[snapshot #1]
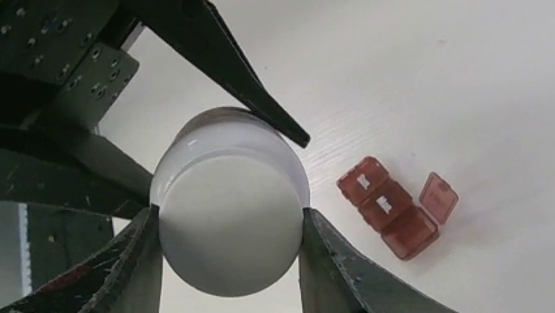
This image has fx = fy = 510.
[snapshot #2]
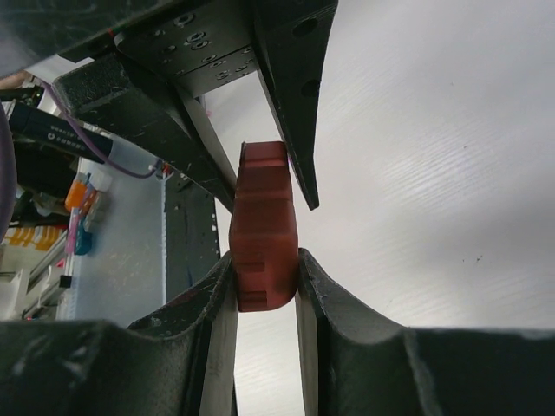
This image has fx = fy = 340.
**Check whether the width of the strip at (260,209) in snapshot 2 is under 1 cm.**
No.

